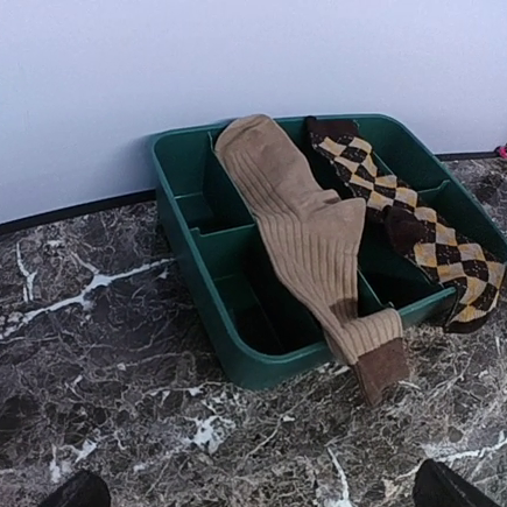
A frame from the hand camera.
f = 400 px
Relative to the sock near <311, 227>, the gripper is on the left.
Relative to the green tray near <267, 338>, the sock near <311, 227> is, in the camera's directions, 0.034 metres right, 0.090 metres up and 0.024 metres back.
